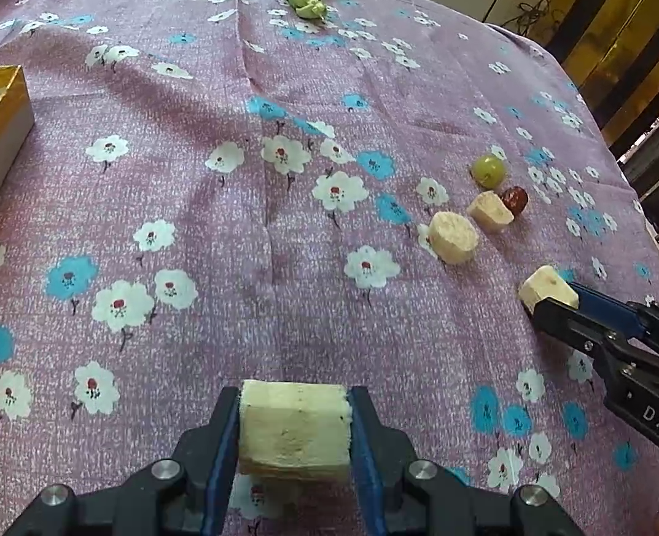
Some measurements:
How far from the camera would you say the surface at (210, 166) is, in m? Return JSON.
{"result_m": 0.188}
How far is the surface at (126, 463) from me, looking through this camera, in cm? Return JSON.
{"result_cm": 10.8}
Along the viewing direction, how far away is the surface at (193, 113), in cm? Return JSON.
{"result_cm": 18.7}
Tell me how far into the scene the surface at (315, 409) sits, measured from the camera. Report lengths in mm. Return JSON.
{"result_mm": 104}
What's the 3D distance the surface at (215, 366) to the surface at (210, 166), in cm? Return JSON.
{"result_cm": 10.6}
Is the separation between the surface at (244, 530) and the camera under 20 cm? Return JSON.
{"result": true}
